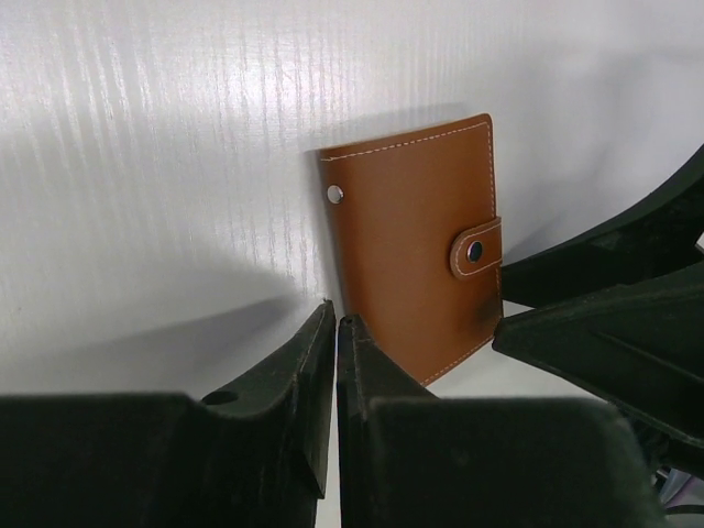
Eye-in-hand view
Report the point-to-point distance between the surface at [223, 140] and the surface at [53, 212].
Roughly 5.1 cm in a straight line.
Which of the surface at [53, 212] or the surface at [227, 369] is the shorter distance from the camera?
Looks like the surface at [53, 212].
At what distance from the camera does the surface at [620, 186] appear?
It's about 27.7 cm away.
the surface at [223, 140] further than 27 cm from cam
No
Which is further into the scene, the surface at [503, 154] or the surface at [337, 188]?
That would be the surface at [503, 154].
Compute the depth of the surface at [130, 95] in camera coordinates.
11.8 cm or so.
